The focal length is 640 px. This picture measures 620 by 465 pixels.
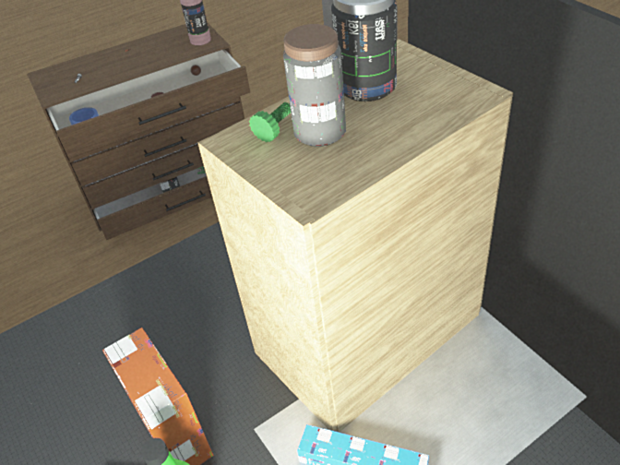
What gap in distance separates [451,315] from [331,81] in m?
0.515

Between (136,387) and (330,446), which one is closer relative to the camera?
(136,387)

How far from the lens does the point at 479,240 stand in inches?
39.06

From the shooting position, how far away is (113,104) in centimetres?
231.7

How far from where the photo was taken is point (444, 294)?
101.2 centimetres

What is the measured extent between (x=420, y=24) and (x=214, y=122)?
125.3 centimetres

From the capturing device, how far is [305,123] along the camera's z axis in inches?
29.97

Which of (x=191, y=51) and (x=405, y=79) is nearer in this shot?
(x=405, y=79)

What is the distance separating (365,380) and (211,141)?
43.8cm

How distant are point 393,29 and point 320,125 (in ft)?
0.517

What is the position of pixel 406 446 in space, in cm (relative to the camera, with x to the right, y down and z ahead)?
(15.1, 33.4, 99.3)

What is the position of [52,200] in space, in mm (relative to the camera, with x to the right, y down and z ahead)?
(-1071, -132, 2703)

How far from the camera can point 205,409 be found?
1.079 metres

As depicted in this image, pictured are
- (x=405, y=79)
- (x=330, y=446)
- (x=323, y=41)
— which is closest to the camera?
(x=323, y=41)

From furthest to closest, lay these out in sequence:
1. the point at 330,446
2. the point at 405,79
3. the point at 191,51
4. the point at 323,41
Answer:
the point at 191,51
the point at 330,446
the point at 405,79
the point at 323,41

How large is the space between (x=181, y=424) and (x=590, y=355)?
0.949 metres

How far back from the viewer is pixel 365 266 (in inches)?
31.92

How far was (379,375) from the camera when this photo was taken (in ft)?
3.310

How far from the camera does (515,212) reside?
4.594ft

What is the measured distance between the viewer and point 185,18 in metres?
2.286

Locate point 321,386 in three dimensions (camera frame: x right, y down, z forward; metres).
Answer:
(0.017, 0.225, 0.936)

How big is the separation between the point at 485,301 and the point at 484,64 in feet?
2.204
